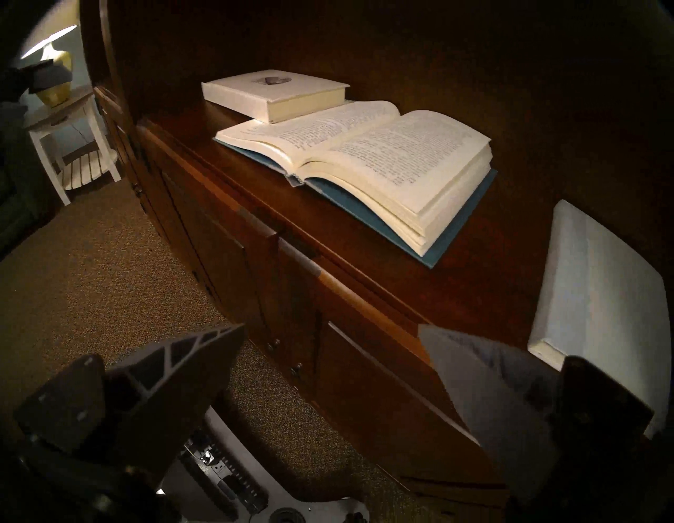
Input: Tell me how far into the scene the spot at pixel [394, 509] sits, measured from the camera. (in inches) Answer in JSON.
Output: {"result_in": 24.5}
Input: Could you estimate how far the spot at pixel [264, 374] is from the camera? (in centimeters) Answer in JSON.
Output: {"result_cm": 86.4}
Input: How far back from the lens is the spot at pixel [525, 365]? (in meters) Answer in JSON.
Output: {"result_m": 0.066}
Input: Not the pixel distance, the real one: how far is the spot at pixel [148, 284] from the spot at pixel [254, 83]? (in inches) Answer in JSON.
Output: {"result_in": 40.3}
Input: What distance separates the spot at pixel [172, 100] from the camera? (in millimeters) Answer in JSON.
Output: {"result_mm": 438}
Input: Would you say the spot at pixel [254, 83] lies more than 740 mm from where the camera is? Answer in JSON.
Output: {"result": false}
